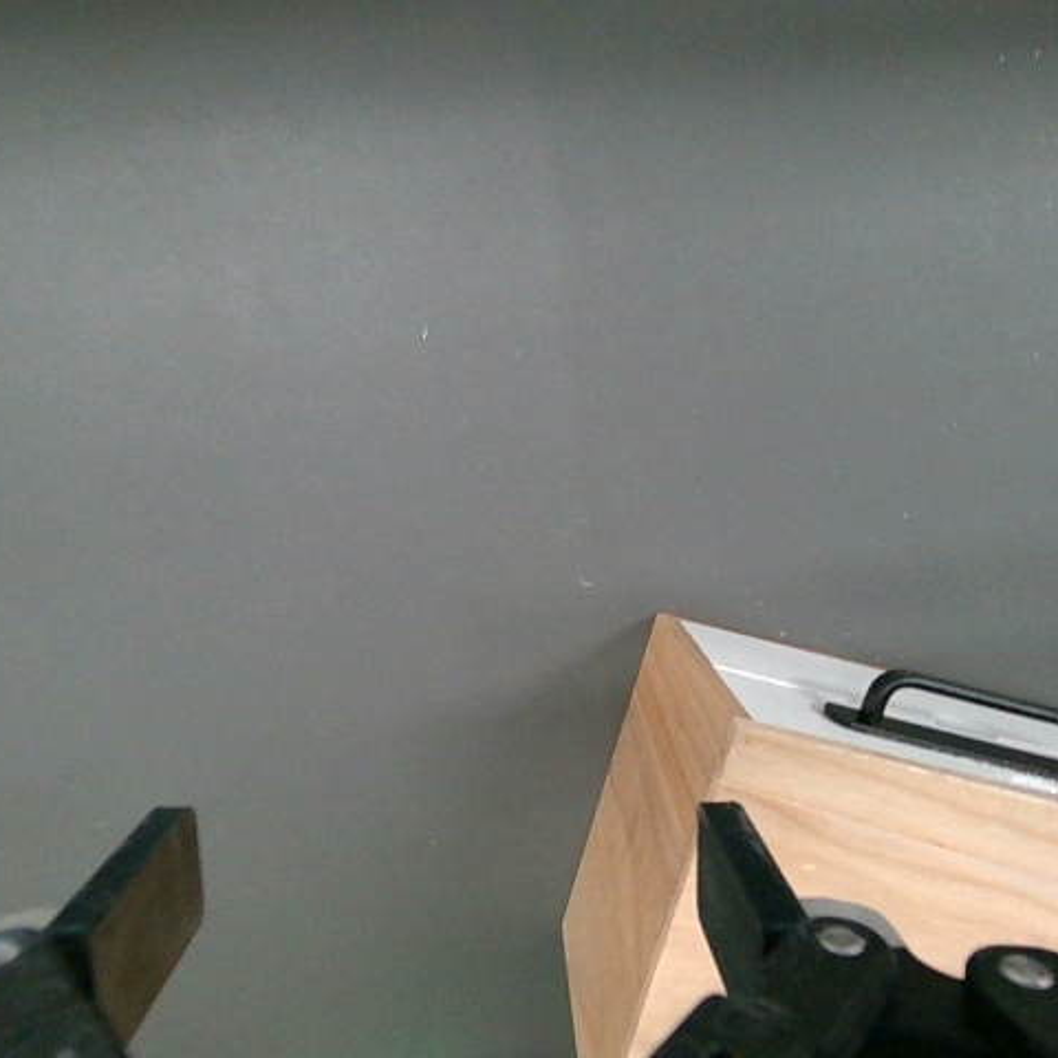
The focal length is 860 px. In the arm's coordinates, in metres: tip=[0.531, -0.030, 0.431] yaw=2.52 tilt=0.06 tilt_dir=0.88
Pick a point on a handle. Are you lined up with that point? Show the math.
Handle: at (891, 682)
Going straight down, the gripper lands at: (493, 537)
Gap right in the image ≈ 0.215 m
Gap up in the image ≈ -0.062 m
Image right, in the arm's axes = (cos(yaw), sin(yaw)) = (cos(2.52), sin(2.52)) = (-0.813, 0.582)
Image up, in the arm's axes = (-sin(yaw), cos(yaw)) = (-0.582, -0.813)
Move = gap right × image right + gap up × image up = 0.215 × (-0.813, 0.582) + (-0.062) × (-0.582, -0.813) = (-0.139, 0.176) m
Goal = tip + move = (0.531, -0.030) + (-0.139, 0.176) = (0.392, 0.146) m
Length of the move = √((-0.139)² + 0.176²) = 0.224 m
Lined up (within 0.02 m)? 0.224 ≥ 0.02, so no
